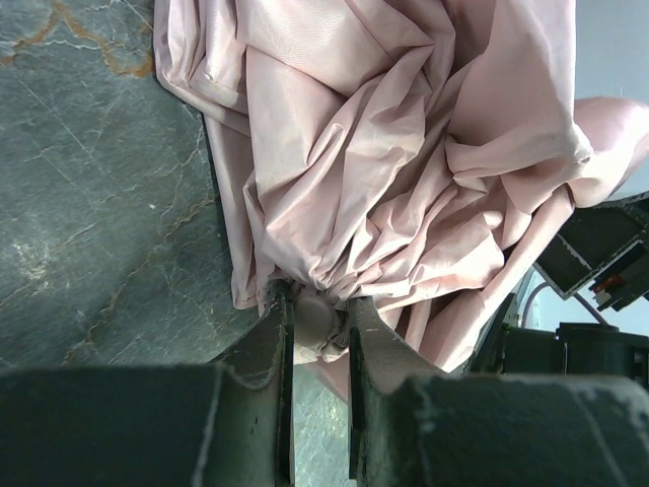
Prompt: what is distance of the surface at (295, 111) to the camera
No need to be exact.
Response: 13 cm.

Prompt: please estimate depth for the surface at (625, 216)
No need to be exact.
Response: That's 23 cm.

Prompt: Which lies at the greater depth: the surface at (408, 185) or the surface at (186, 67)?
Response: The surface at (408, 185), I'd say.

Prompt: Range to the surface at (516, 296)? No need to be exact.
Response: The camera is 56 cm from the surface at (516, 296).

Prompt: Quick sanity check: the surface at (198, 450) more than 2 cm out from the camera?
Response: yes

Prompt: What's the as-the-crow-flies distance from the surface at (295, 111) to the surface at (198, 450)? No need to be exact.
Response: ~12 cm

